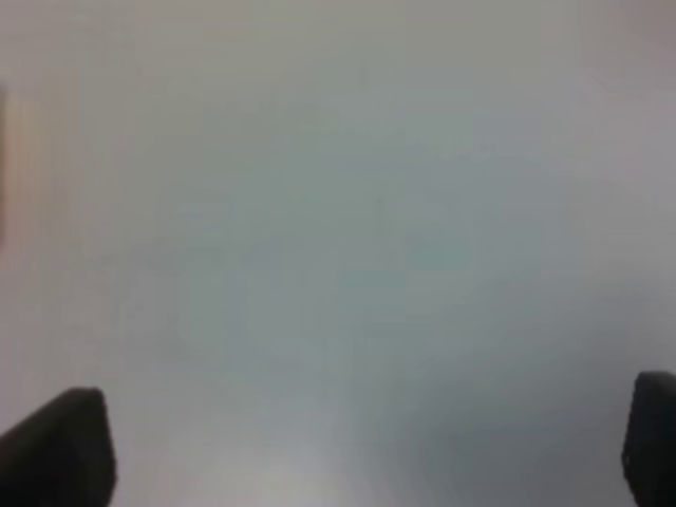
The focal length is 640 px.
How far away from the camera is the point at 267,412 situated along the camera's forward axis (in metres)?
0.36

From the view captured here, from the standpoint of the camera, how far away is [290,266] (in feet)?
1.29

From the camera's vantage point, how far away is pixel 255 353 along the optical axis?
14.85 inches

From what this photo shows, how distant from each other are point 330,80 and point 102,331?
219mm

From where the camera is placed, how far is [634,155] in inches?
16.00

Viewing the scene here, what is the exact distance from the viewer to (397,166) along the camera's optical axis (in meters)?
0.41

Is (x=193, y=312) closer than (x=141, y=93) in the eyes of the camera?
Yes

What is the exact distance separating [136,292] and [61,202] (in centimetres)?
8.4

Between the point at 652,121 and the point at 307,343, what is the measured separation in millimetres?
259

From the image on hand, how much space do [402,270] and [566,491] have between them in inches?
5.84

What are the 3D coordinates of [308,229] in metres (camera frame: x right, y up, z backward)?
(-0.020, 0.016, -0.403)

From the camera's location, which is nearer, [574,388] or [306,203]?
[574,388]

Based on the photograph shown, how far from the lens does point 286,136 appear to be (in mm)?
427

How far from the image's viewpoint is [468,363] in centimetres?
36.8

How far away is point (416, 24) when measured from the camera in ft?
1.48

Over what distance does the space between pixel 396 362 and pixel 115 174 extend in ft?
0.72

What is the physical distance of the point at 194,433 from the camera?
363mm

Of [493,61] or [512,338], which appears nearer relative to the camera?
[512,338]

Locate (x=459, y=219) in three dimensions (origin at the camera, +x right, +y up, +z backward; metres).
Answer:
(0.074, 0.022, -0.399)

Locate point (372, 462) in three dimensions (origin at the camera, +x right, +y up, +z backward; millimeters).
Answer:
(17, -113, -352)

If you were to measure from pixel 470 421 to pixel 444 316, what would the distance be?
0.200 feet
